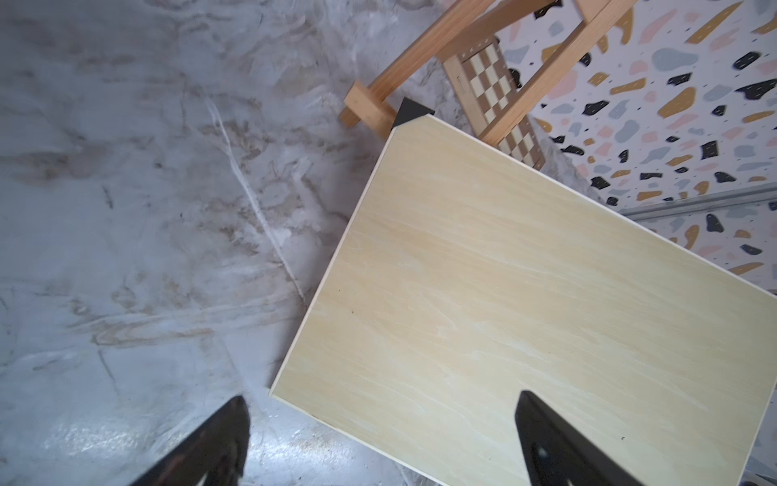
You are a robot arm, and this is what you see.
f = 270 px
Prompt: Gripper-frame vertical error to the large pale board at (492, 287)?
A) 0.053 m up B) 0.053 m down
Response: B) 0.053 m down

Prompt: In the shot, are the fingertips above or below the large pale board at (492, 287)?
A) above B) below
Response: B) below

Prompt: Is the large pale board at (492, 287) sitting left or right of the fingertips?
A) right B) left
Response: A) right

